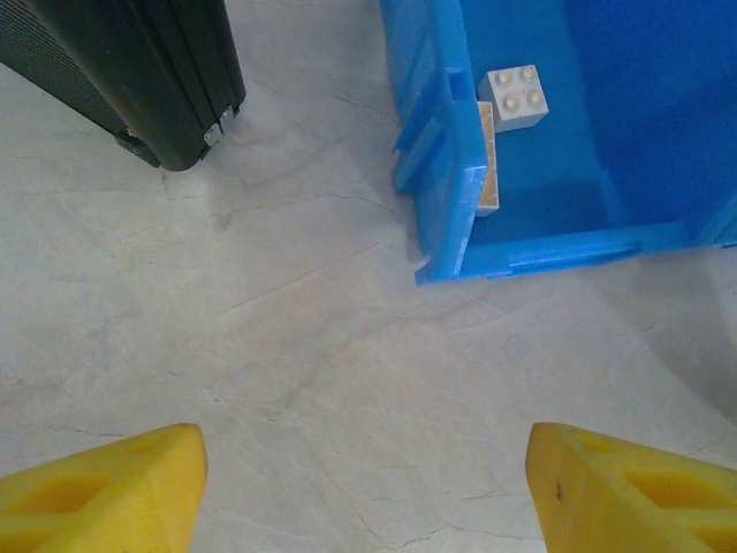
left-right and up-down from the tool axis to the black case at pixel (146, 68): 7.8 cm to the left and 6.9 cm up
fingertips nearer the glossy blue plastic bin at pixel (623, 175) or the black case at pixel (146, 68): the black case
